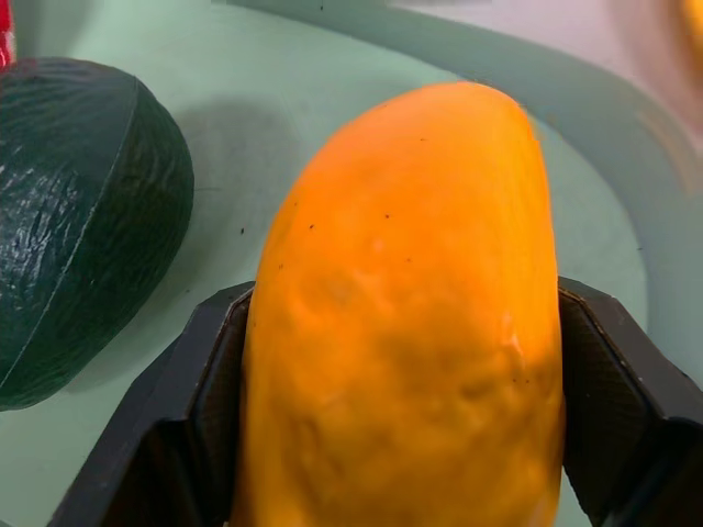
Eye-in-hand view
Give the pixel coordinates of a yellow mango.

[406, 309]

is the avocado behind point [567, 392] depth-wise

yes

